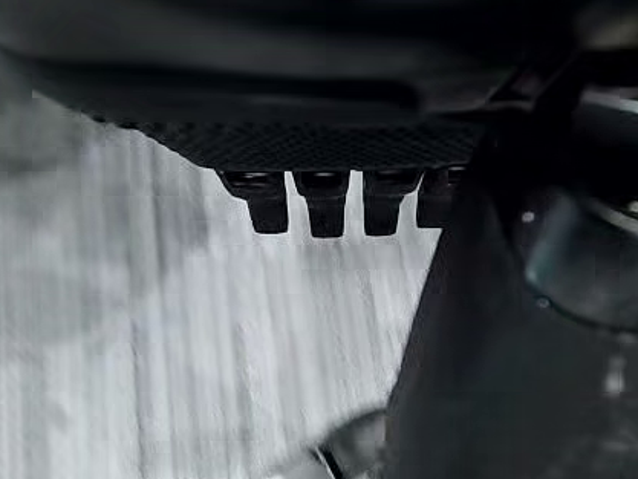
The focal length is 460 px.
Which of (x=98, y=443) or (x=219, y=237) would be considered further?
(x=219, y=237)

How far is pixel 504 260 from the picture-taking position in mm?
51

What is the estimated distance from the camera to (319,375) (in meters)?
0.624

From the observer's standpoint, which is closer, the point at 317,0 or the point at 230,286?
the point at 317,0

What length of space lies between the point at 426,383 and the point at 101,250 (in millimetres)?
653

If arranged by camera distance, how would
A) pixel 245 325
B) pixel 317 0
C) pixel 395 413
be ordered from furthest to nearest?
pixel 245 325
pixel 395 413
pixel 317 0

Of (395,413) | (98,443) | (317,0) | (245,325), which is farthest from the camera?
(245,325)

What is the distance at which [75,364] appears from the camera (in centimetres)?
57.7

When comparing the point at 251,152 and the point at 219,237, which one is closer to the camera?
the point at 251,152

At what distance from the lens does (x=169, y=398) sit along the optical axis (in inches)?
22.84

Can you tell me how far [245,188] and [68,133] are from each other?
67.7 cm

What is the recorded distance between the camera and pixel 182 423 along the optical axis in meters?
0.571

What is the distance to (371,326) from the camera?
66.5 centimetres

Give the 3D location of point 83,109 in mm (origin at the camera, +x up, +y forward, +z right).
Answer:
(17, 68, -32)

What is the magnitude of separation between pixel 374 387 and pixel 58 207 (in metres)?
0.492

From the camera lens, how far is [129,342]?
60.0 centimetres

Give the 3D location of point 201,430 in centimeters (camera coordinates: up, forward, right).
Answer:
(-24.0, 57.1, -14.8)

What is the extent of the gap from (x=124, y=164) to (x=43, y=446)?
1.253 feet

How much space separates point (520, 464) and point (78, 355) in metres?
0.628

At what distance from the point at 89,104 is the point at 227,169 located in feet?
0.110

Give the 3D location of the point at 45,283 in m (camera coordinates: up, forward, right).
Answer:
(-0.058, 0.610, -0.347)

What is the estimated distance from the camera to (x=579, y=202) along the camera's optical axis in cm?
4.5

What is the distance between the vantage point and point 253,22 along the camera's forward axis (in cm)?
5.1
